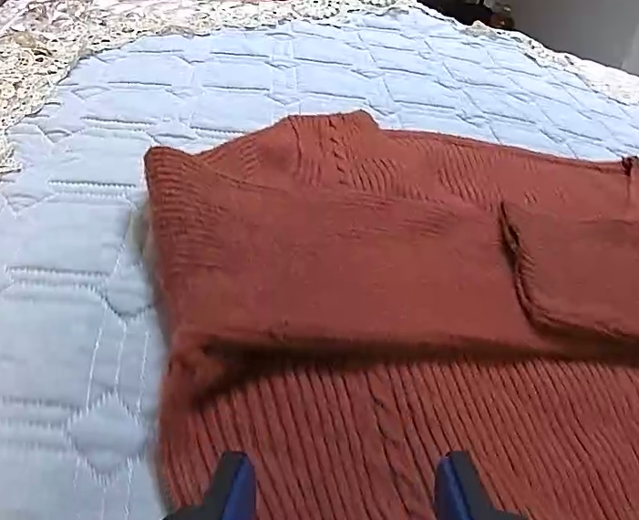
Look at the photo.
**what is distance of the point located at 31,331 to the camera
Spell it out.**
eighteen centimetres

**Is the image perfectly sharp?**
No, the image looks somewhat soft and lacks fine detail.

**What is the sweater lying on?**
A pale blue quilted cover

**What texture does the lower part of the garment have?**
Vertical ribbed knit

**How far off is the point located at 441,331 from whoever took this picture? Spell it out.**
nineteen centimetres

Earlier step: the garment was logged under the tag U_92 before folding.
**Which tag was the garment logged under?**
The garment was logged under the tag U_92.

